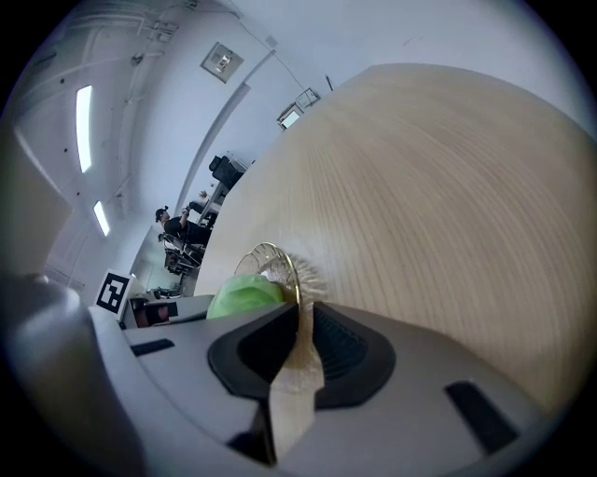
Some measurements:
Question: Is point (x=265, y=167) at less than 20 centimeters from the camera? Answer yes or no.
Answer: no

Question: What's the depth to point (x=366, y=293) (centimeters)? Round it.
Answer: about 10 centimeters

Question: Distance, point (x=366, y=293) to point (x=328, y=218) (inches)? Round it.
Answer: about 4 inches

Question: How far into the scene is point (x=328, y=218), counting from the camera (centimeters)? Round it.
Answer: about 16 centimeters

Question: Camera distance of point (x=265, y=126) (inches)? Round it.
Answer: about 82 inches

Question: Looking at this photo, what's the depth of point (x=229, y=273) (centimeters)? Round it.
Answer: about 30 centimeters

